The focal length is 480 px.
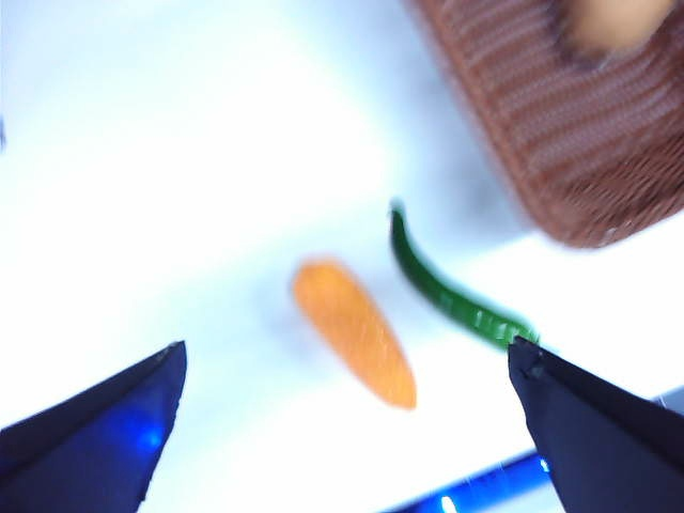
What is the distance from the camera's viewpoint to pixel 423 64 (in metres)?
0.458

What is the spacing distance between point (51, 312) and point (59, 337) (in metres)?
0.022

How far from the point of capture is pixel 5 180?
43.8cm

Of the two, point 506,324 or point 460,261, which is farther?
point 460,261

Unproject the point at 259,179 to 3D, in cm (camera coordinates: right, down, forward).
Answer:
(-8.1, -7.0, 43.4)

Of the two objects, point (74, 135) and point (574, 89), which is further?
point (74, 135)

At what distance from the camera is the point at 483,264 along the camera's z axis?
1.319 ft

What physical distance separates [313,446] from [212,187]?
0.236 m

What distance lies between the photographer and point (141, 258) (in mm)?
419

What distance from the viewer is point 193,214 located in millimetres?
427

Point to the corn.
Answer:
(353,332)

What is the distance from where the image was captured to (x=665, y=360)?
37.9cm

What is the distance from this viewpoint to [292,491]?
370 mm

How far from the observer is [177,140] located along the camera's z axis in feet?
1.458

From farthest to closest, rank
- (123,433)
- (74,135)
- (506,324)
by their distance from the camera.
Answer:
(74,135), (506,324), (123,433)

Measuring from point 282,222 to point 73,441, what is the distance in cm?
36.3

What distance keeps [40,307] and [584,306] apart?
0.447 metres

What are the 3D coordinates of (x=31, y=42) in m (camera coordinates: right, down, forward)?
(-0.311, -0.210, 0.473)
